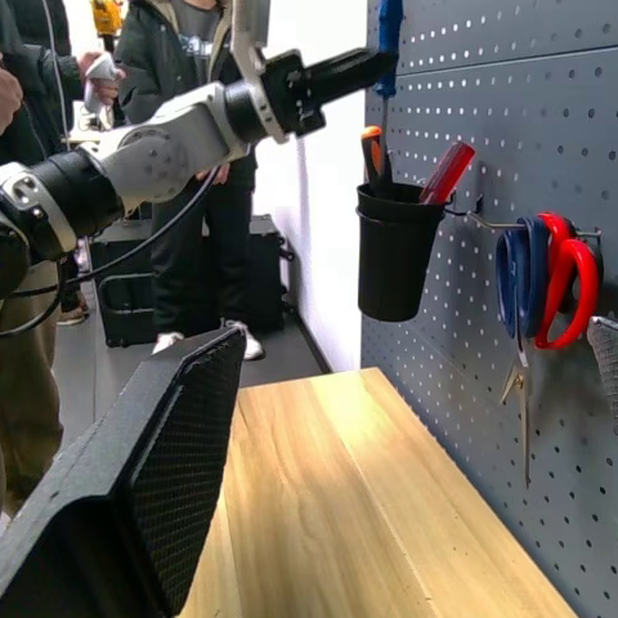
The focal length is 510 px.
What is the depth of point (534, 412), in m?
0.42
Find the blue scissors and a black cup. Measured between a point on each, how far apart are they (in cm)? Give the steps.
Blue scissors: pixel (523, 256), depth ≈ 32.6 cm
Black cup: pixel (399, 271), depth ≈ 44.3 cm
Difference across the image ≈ 7.3 cm
Depth difference = 44.3 - 32.6 = 11.7 cm
Total distance = √(difference across the image² + depth difference²) = √(7.3² + 11.7²) = 13.8 cm
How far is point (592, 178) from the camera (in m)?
0.32
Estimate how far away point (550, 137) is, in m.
0.35
